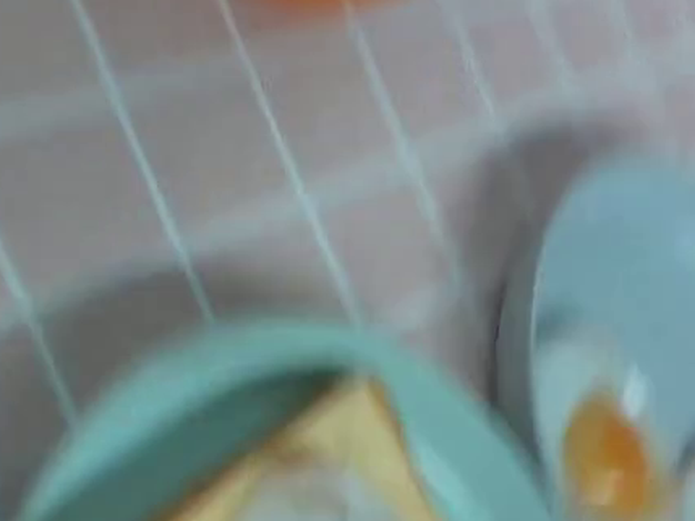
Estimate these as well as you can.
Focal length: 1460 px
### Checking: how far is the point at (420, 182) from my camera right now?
I'd estimate 41.9 centimeters.

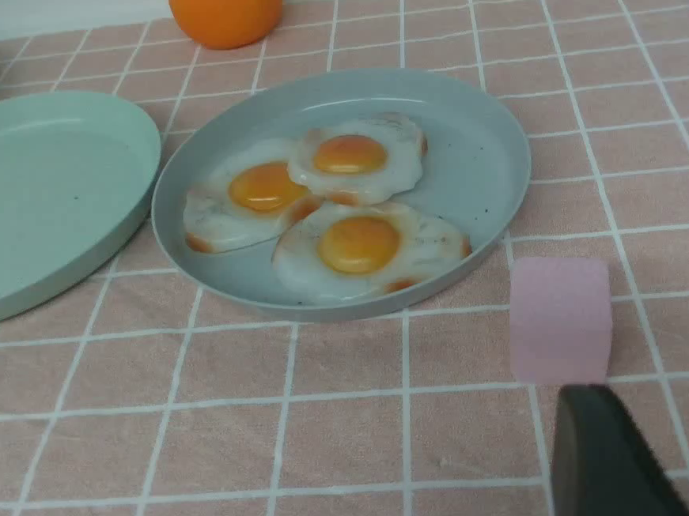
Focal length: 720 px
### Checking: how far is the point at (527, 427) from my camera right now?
I'd estimate 25.4 centimeters.

